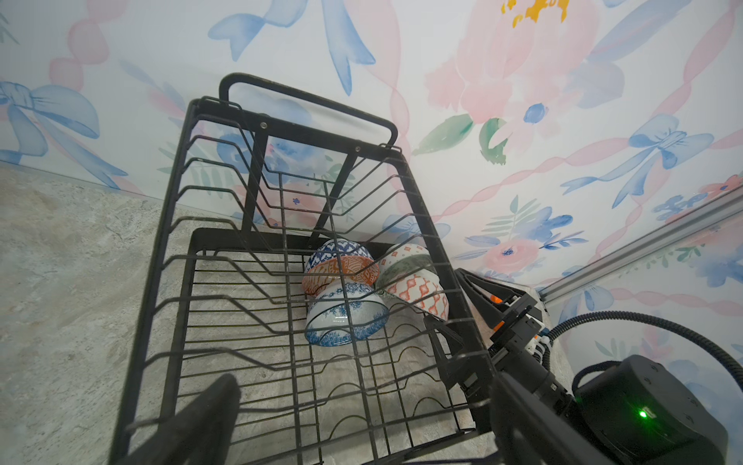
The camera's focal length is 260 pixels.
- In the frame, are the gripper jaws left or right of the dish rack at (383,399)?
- Left.
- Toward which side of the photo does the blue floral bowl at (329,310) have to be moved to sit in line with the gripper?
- Right.
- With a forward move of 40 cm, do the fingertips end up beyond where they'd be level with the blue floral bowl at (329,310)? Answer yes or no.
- Yes.
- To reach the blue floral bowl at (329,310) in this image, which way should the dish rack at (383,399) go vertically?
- Up.
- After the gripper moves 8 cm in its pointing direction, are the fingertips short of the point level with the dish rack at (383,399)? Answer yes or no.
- Yes.
